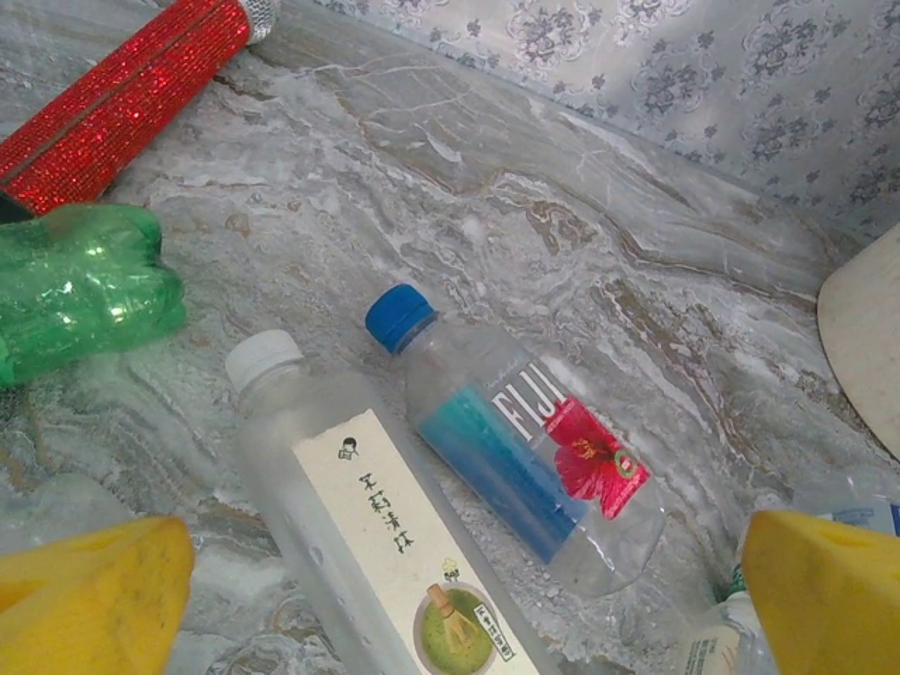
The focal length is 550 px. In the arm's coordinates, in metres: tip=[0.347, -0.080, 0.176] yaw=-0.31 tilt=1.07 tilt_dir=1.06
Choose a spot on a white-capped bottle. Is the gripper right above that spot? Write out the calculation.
White-capped bottle: at (408, 598)
Going straight down, the gripper lands at: (343, 621)
Offset right in the picture ≈ 0.018 m
Offset up in the picture ≈ 0.006 m
Picture right, in the arm's axes = (cos(yaw), sin(yaw)) = (cos(-0.31), sin(-0.31)) = (0.952, -0.305)
Picture up, in the arm's axes = (-sin(yaw), cos(yaw)) = (0.305, 0.952)
Move = offset right · picture right + offset up · picture up = 0.018 · (0.952, -0.305) + 0.006 · (0.305, 0.952) = (0.019, 0.000) m
Target = tip + move = (0.347, -0.080) + (0.019, 0.000) = (0.366, -0.080) m
Length of the move = √(0.019² + 0.000²) = 0.019 m
Lined up (within 0.02 m)? 0.019 < 0.02, so yes
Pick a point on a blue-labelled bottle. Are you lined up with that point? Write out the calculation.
Blue-labelled bottle: at (485, 401)
Going straight down, the gripper lands at: (343, 621)
Offset right in the picture ≈ 0.048 m
Offset up in the picture ≈ 0.084 m
Picture right, in the arm's axes = (cos(yaw), sin(yaw)) = (cos(-0.31), sin(-0.31)) = (0.952, -0.305)
Picture up, in the arm's axes = (-sin(yaw), cos(yaw)) = (0.305, 0.952)
Move = offset right · picture right + offset up · picture up = 0.048 · (0.952, -0.305) + 0.084 · (0.305, 0.952) = (0.071, 0.065) m
Target = tip + move = (0.347, -0.080) + (0.071, 0.065) = (0.418, -0.015) m
Length of the move = √(0.071² + 0.065²) = 0.096 m
Lined up (within 0.02 m)? 0.096 ≥ 0.02, so no
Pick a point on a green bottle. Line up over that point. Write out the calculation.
Green bottle: at (86, 287)
Going straight down, the gripper lands at: (343, 621)
Offset right in the picture ≈ -0.110 m
Offset up in the picture ≈ 0.104 m
Picture right, in the arm's axes = (cos(yaw), sin(yaw)) = (cos(-0.31), sin(-0.31)) = (0.952, -0.305)
Picture up, in the arm's axes = (-sin(yaw), cos(yaw)) = (0.305, 0.952)
Move = offset right · picture right + offset up · picture up = -0.110 · (0.952, -0.305) + 0.104 · (0.305, 0.952) = (-0.073, 0.133) m
Target = tip + move = (0.347, -0.080) + (-0.073, 0.133) = (0.274, 0.053) m
Length of the move = √((-0.073)² + 0.133²) = 0.152 m
Lined up to begin with (within 0.02 m)? 0.152 ≥ 0.02, so no
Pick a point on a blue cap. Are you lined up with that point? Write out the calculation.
Blue cap: at (398, 312)
Going straight down, the gripper lands at: (343, 621)
Offset right in the picture ≈ 0.010 m
Offset up in the picture ≈ 0.127 m
Picture right, in the arm's axes = (cos(yaw), sin(yaw)) = (cos(-0.31), sin(-0.31)) = (0.952, -0.305)
Picture up, in the arm's axes = (-sin(yaw), cos(yaw)) = (0.305, 0.952)
Move = offset right · picture right + offset up · picture up = 0.010 · (0.952, -0.305) + 0.127 · (0.305, 0.952) = (0.048, 0.118) m
Target = tip + move = (0.347, -0.080) + (0.048, 0.118) = (0.395, 0.038) m
Length of the move = √(0.048² + 0.118²) = 0.127 m
Lined up (within 0.02 m)? 0.127 ≥ 0.02, so no
